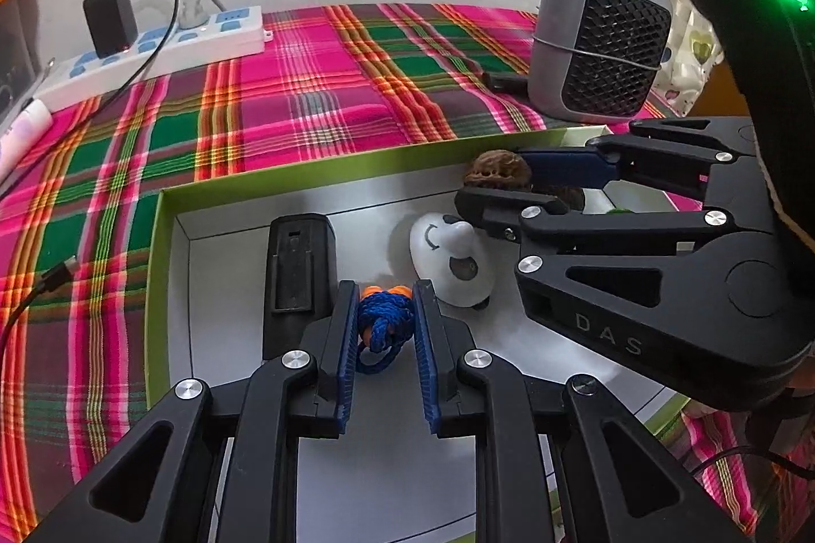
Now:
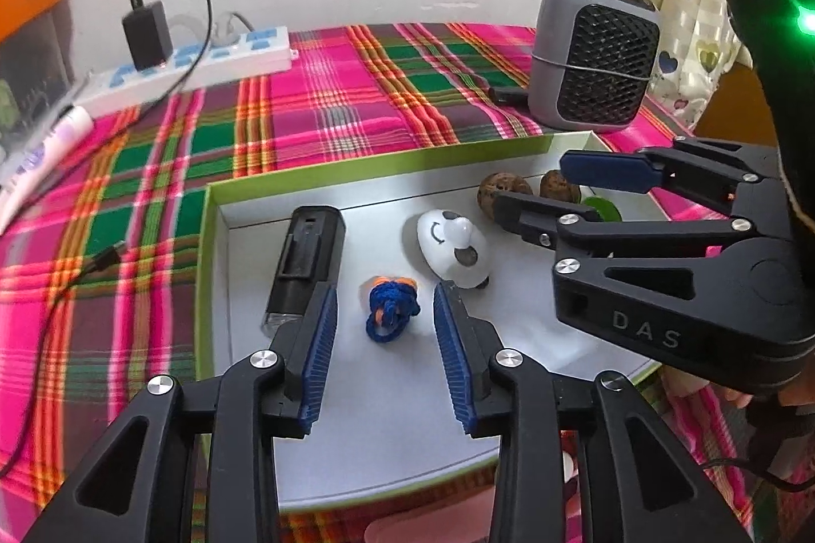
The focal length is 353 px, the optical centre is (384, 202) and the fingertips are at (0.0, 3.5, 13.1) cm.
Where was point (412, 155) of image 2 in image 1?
[402, 151]
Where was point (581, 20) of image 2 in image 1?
[592, 1]
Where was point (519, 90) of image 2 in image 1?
[516, 76]
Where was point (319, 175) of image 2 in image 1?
[297, 176]
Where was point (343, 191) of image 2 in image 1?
[322, 195]
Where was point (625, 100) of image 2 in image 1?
[633, 90]
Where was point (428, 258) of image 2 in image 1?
[419, 269]
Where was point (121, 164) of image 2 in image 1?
[76, 163]
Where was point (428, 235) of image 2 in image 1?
[421, 241]
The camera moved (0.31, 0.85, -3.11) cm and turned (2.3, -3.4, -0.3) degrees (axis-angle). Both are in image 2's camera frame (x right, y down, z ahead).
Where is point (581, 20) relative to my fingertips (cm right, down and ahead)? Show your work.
In image 1: (592, 1)
Lens distortion: too large to triangulate
Depth ≈ 19.5 cm
Right of the camera ≈ 13.8 cm
Down from the camera ≈ -12.7 cm
Offset = (right, down, depth) - fingertips = (13.8, -12.7, 19.5) - (0.0, 3.5, 13.1) = (13.8, -16.2, 6.4) cm
Between the fingers? no
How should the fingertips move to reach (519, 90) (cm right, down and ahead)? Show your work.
In image 1: (516, 76)
Lens distortion: noticeable, but triangulation still works here
Corrected for the turn = (516, 76) rotated by (-2.3, 3.4, 0.3) degrees = (539, 90)
Parallax in x = 539 - 519 = 20 px
Pixels from centre = 539 - 384 = 155 px
Depth = (focal length * move right - pixels from centre * move ahead) / parallax = (353 * 0.31 - 155 * (-3.11)) / 20 = (109.43 - (-482.05)) / 20 = 591.48 / 20 = 29.6 cm
Right of the camera ≈ 12.4 cm
Down from the camera ≈ -10.3 cm
Offset = (right, down, depth) - fingertips = (12.4, -10.3, 29.6) - (0.0, 3.5, 13.1) = (12.4, -13.8, 16.5) cm
Between the fingers? no
